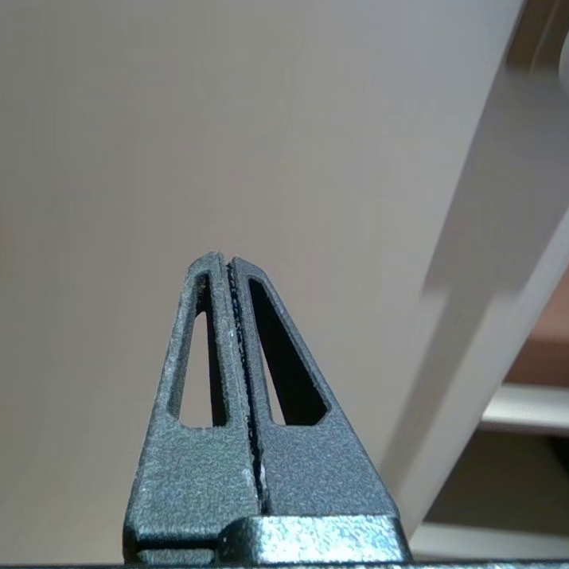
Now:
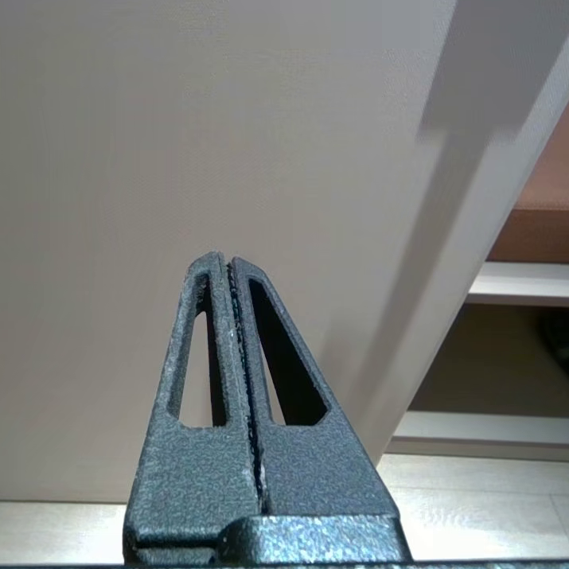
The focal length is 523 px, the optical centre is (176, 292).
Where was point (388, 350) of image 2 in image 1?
[397, 472]
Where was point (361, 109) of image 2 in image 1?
[378, 259]
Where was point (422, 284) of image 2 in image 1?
[434, 415]
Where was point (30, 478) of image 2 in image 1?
out of view
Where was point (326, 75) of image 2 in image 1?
[345, 229]
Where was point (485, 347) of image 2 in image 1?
[497, 454]
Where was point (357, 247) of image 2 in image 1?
[369, 377]
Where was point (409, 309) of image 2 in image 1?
[419, 436]
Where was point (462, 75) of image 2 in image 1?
[476, 238]
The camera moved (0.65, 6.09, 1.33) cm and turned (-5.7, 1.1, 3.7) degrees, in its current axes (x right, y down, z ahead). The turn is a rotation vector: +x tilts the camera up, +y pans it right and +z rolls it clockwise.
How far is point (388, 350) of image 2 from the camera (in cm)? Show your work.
Match in image 1: (397, 472)
Lens distortion: small
Corrected for the turn = (397, 472) rotated by (5.7, -1.1, -3.7) degrees = (389, 401)
Parallax in y = 401 - 350 = 51 px
Pixels from centre = 401 - 292 = 109 px
Depth = (focal length * move down - pixels from centre * move ahead) / parallax = (523 * 6.09 - 109 * 1.33) / 51 = (3185.07 - 144.97) / 51 = 3040.1 / 51 = 59.6 cm
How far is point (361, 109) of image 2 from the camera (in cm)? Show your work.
Match in image 1: (378, 259)
Lens distortion: small
Corrected for the turn = (378, 259) rotated by (5.7, -1.1, -3.7) degrees = (365, 194)
Parallax in y = 194 - 109 = 85 px
Pixels from centre = 194 - 292 = -98 px
Depth = (focal length * move down - pixels from centre * move ahead) / parallax = (523 * 6.09 - (-98) * 1.33) / 85 = (3185.07 - (-130.34)) / 85 = 3315.41 / 85 = 39.0 cm
